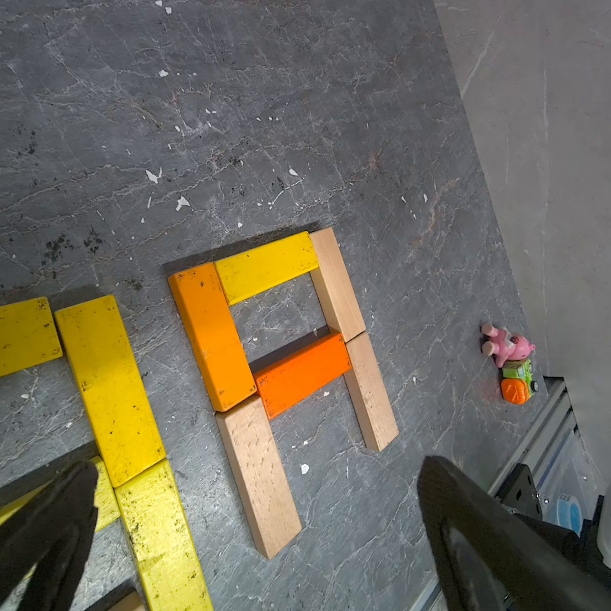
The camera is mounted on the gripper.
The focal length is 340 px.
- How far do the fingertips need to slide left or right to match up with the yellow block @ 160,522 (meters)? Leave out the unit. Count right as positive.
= -0.053
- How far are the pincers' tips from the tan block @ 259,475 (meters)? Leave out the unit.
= 0.138
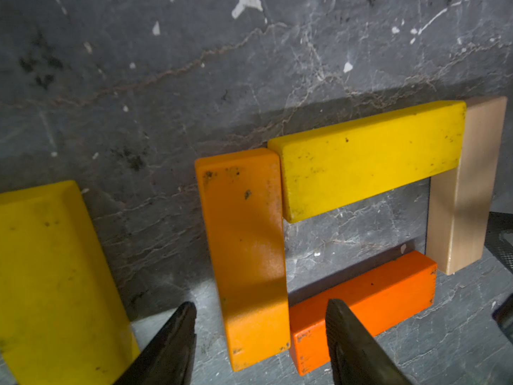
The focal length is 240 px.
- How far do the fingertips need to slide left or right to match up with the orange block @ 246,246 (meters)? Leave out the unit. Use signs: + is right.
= -0.006
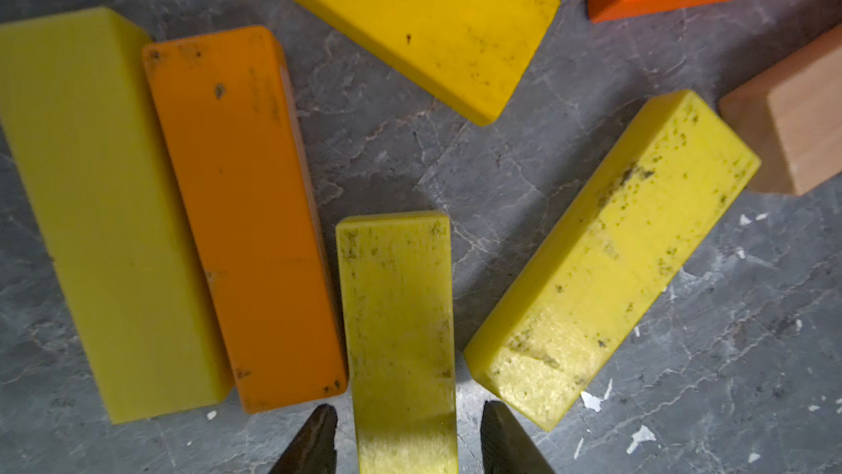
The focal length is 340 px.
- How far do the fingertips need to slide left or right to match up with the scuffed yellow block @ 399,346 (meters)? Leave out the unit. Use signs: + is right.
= -0.003
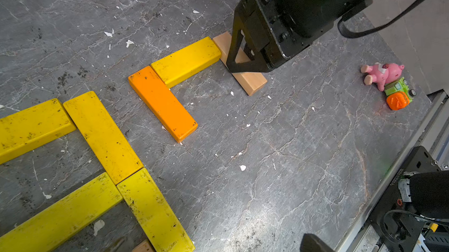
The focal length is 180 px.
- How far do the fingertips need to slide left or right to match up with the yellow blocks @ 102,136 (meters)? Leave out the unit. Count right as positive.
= -0.111
